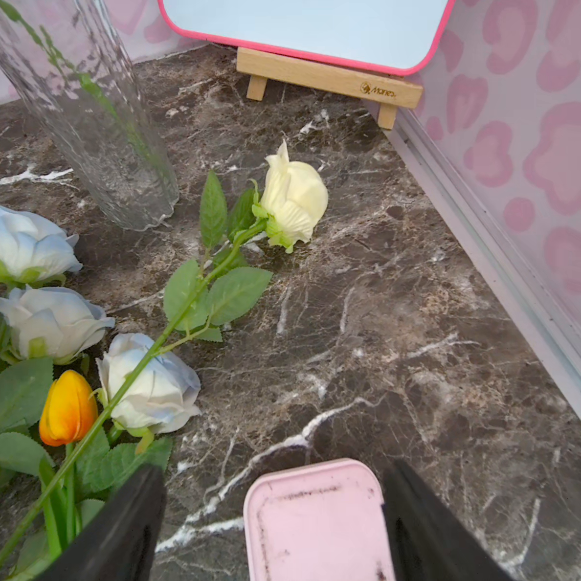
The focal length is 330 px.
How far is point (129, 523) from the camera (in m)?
0.075
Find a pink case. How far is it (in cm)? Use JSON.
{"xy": [314, 524], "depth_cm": 20.3}
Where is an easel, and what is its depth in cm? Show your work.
Pixel: (330, 76)
Endpoints: (237, 69), (413, 108)
Size in the image = √((413 - 237)² + (108 - 69)²) = 180 px
True size ≈ 19.0 cm
Depth = focal length × true size / size in the image = 330 × 19.0 / 180 = 34.8 cm
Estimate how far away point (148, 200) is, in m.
0.300
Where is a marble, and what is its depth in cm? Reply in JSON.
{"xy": [385, 354], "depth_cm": 27.3}
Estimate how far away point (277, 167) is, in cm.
26.9
